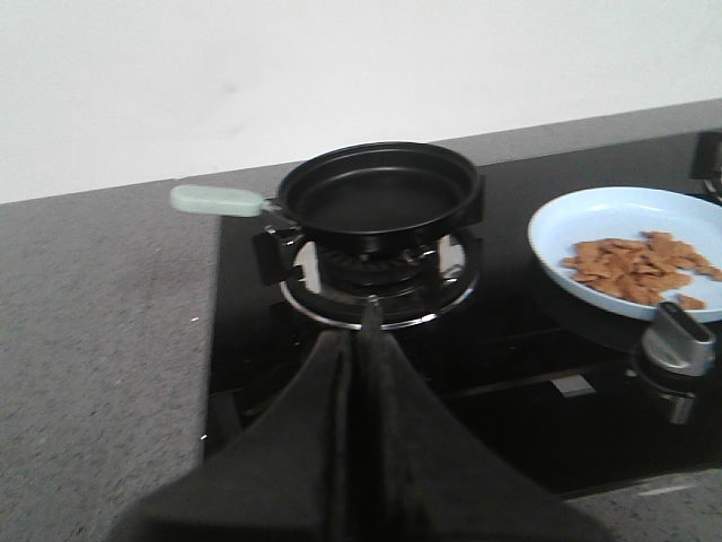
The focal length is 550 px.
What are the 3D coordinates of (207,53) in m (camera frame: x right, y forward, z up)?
(-0.177, 0.637, 0.220)

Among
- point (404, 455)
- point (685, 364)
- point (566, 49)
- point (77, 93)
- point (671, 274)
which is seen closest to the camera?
point (404, 455)

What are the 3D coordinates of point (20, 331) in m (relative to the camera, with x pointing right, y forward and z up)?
(-0.288, 0.471, -0.072)

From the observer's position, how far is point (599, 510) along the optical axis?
29.8cm

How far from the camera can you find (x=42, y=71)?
2.017ft

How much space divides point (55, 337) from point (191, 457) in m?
0.192

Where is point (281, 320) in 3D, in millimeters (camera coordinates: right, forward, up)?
(-66, 451, -60)

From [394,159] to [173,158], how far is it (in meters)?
0.324

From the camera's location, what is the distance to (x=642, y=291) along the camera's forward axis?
42.1cm

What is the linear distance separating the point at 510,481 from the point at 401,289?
0.378m

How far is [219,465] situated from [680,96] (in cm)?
88.7

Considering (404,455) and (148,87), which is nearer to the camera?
(404,455)

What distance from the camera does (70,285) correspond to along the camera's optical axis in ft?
1.719

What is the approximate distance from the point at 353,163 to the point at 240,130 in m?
0.236

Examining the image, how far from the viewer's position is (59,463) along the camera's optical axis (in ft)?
1.164

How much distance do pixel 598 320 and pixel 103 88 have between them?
22.51 inches

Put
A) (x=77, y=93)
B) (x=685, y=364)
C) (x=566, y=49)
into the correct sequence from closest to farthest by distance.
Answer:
(x=685, y=364) < (x=77, y=93) < (x=566, y=49)

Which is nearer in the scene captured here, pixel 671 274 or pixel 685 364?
pixel 685 364

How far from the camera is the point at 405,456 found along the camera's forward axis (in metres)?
0.071

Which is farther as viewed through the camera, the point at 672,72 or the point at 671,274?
the point at 672,72

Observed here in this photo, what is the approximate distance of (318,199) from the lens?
0.490 metres

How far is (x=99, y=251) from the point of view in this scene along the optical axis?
0.572 metres

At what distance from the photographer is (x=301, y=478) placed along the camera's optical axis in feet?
0.210
